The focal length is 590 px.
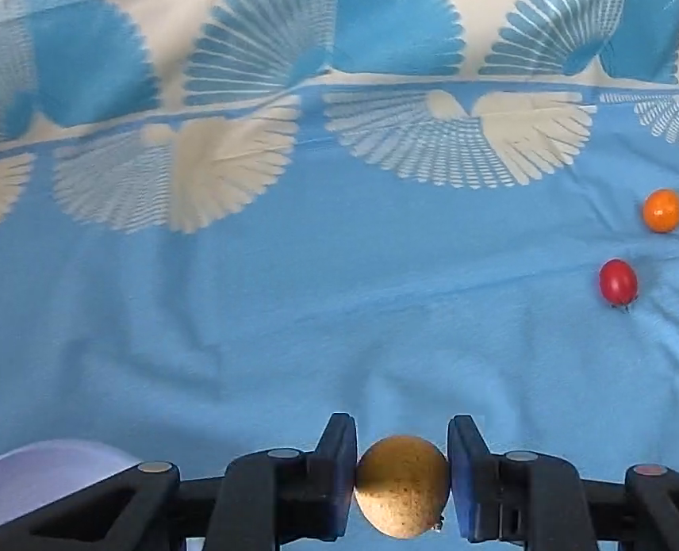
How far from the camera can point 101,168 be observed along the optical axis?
1.701 feet

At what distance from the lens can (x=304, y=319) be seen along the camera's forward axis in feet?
1.312

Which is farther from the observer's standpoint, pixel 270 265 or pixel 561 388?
pixel 270 265

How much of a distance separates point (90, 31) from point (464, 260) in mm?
399

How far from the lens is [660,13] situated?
1.696 feet

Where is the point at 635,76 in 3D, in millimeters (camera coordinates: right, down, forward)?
(323, -225, 569)

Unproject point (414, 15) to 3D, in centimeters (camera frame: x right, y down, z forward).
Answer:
(6.5, -24.4, 51.3)

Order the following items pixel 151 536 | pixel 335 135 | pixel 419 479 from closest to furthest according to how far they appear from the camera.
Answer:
pixel 151 536, pixel 419 479, pixel 335 135

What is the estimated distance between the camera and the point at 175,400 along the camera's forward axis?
360mm

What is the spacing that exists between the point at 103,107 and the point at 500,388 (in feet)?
1.458

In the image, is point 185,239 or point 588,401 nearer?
point 588,401

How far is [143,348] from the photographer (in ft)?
1.269

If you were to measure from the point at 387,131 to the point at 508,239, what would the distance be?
16.3 centimetres

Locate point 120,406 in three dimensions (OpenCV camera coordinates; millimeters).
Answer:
(-142, 83, 357)

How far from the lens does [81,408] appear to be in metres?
0.356

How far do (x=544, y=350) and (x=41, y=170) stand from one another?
49.0cm

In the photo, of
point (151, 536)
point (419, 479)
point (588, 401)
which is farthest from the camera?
point (588, 401)

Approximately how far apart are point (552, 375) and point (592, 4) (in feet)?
1.227

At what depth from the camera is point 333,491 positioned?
0.100m

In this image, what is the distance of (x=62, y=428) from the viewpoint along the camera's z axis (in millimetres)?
345

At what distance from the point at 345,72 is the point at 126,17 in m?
0.214

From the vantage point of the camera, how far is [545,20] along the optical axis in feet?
1.633

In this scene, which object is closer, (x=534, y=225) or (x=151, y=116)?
(x=534, y=225)
